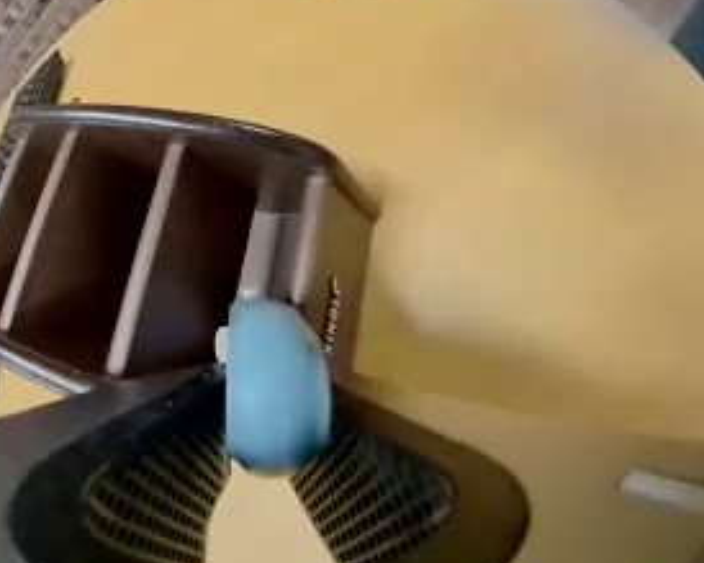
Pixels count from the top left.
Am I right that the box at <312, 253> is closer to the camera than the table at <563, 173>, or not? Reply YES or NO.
YES
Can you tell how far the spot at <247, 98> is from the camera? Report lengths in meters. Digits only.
0.243
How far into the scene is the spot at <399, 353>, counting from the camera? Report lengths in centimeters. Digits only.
18.3
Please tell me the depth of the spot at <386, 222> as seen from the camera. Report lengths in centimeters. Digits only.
19.6
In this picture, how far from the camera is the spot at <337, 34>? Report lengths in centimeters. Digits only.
22.7
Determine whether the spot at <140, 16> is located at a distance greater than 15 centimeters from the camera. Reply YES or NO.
YES
